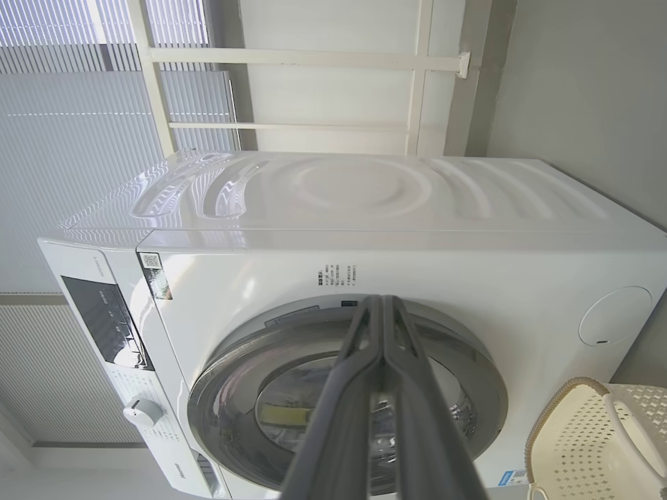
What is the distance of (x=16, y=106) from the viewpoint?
1.185 meters

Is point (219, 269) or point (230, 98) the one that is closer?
point (219, 269)

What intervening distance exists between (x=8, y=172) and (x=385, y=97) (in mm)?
1363

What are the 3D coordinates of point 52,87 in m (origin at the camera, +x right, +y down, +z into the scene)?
(-0.899, -0.521, 1.150)

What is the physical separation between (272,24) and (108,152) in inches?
28.24

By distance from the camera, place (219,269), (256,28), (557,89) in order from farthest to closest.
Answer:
(256,28) → (557,89) → (219,269)

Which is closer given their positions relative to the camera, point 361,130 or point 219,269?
point 219,269

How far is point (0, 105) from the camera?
118.1cm

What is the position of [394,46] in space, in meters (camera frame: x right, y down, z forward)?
(0.186, -0.624, 1.015)

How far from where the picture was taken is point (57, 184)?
130.8 centimetres

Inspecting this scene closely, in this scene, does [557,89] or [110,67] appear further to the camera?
[110,67]

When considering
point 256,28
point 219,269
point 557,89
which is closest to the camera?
point 219,269

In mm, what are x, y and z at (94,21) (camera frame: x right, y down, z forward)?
(-712, -681, 1053)

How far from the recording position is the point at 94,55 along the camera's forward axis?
1.099 metres

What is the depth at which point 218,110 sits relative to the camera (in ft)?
3.713

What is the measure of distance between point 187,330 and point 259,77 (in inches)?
36.34

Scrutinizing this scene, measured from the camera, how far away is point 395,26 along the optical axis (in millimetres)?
988

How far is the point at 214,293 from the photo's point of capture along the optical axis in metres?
0.384

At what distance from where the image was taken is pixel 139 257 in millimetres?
372

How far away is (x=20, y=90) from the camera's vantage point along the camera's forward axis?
116.0 centimetres

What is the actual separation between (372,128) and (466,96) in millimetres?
314

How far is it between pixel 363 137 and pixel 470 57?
0.408m

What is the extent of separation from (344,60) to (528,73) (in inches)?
20.20
